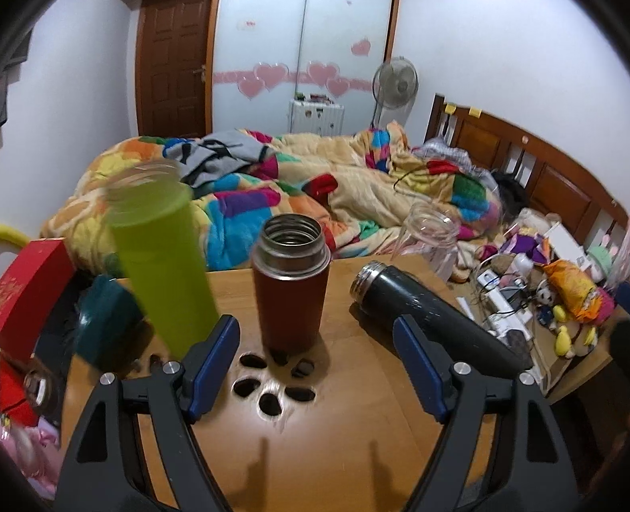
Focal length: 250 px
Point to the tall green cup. (160, 260)
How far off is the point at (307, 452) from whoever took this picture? 15.5 centimetres
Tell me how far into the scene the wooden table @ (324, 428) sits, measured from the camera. 17.4 centimetres
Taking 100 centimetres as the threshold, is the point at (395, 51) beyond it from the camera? yep
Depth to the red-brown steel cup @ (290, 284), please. 17.0 centimetres
